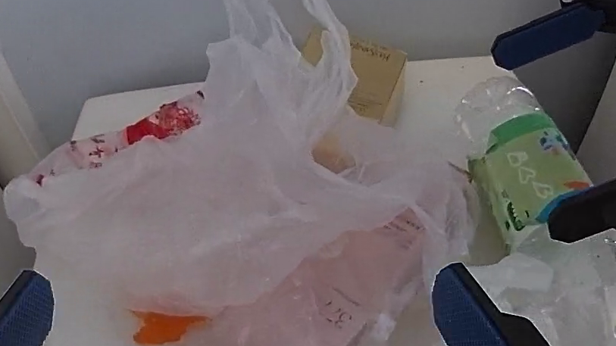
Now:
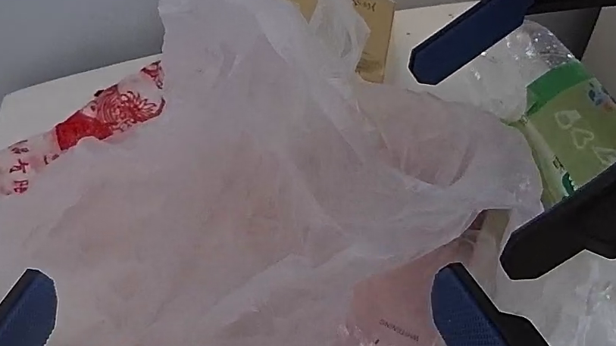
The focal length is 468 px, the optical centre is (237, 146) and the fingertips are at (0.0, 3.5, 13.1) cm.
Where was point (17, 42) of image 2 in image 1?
[101, 58]
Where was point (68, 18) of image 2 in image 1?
[143, 44]
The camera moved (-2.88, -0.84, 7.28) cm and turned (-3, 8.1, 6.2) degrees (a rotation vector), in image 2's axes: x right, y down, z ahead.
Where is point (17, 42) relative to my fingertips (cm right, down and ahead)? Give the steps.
Match in image 1: (101, 58)
Lens distortion: too large to triangulate
Depth by eye ≈ 29.3 cm
Right of the camera ≈ -15.2 cm
Down from the camera ≈ -7.3 cm
From the fingertips = (right, down, depth) − fingertips = (-15.2, -7.3, 29.3) − (0.0, 3.5, 13.1) = (-15.2, -10.8, 16.2) cm
Between the fingers? no
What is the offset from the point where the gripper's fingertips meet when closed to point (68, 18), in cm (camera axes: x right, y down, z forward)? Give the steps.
Match in image 1: (143, 44)
Lens distortion: too large to triangulate
Depth by eye ≈ 29.1 cm
Right of the camera ≈ -11.3 cm
Down from the camera ≈ -8.6 cm
From the fingertips = (right, down, depth) − fingertips = (-11.3, -8.6, 29.1) − (0.0, 3.5, 13.1) = (-11.3, -12.1, 16.0) cm
Between the fingers? no
